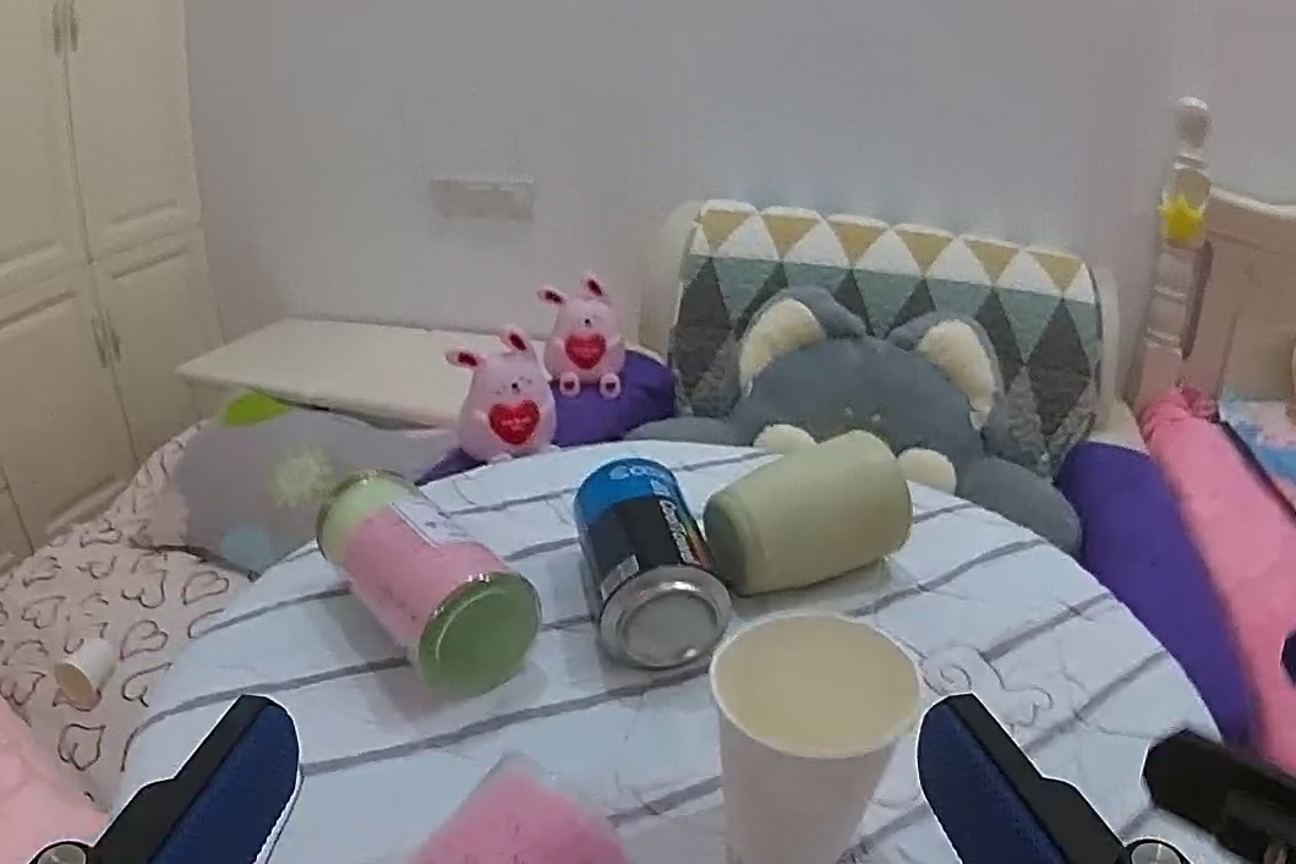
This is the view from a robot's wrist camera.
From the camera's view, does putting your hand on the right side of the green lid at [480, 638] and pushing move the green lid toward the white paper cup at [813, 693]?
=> no
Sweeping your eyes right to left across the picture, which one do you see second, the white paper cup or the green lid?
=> the green lid
